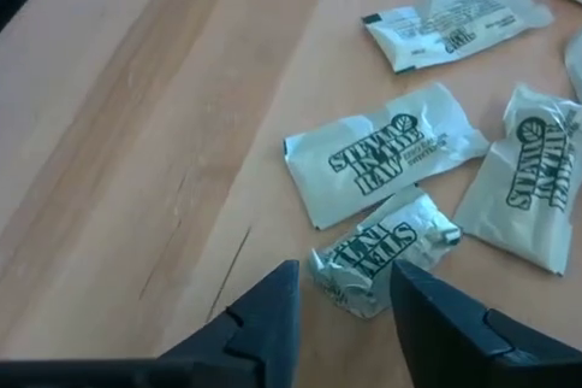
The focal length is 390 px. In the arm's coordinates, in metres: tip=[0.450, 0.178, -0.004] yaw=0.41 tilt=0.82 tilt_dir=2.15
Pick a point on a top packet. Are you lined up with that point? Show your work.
Top packet: at (427, 35)
Going straight down, the gripper lands at: (353, 281)
Offset right in the image ≈ 0.031 m
Offset up in the image ≈ 0.093 m
Image right, in the arm's axes = (cos(yaw), sin(yaw)) = (cos(0.41), sin(0.41)) = (0.917, 0.399)
Image up, in the arm's axes = (-sin(yaw), cos(yaw)) = (-0.399, 0.917)
Move = offset right * image right + offset up * image up = 0.031 * (0.917, 0.399) + 0.093 * (-0.399, 0.917) = (-0.009, 0.098) m
Goal = tip + move = (0.450, 0.178) + (-0.009, 0.098) = (0.441, 0.276) m
Distance to move = sqrt((-0.009)^2 + 0.098^2) = 0.098 m
Lined up (within 0.02 m)? 0.098 >= 0.02, so no
